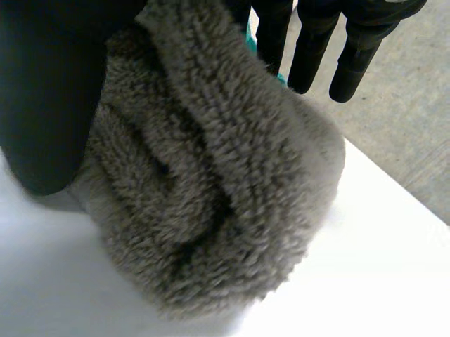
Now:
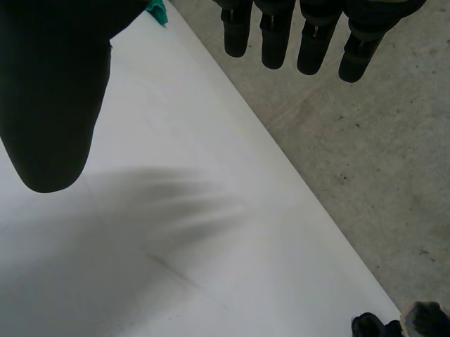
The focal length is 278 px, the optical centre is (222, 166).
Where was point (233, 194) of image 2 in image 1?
out of view
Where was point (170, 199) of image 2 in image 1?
out of view
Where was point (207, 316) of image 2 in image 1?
out of view
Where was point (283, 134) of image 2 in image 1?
[428, 192]
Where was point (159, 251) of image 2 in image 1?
out of view
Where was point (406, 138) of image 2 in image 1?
out of view
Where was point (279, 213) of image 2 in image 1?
out of view
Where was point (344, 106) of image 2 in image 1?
out of view
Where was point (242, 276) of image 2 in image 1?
out of view
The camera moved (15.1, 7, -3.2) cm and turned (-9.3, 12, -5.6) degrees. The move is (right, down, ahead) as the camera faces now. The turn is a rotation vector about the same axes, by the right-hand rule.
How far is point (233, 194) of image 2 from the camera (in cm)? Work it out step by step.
Same point in image 1: out of view, so can't triangulate
Depth: about 34.1 cm
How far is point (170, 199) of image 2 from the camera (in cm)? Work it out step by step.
Same point in image 1: out of view, so can't triangulate
Depth: about 25.1 cm
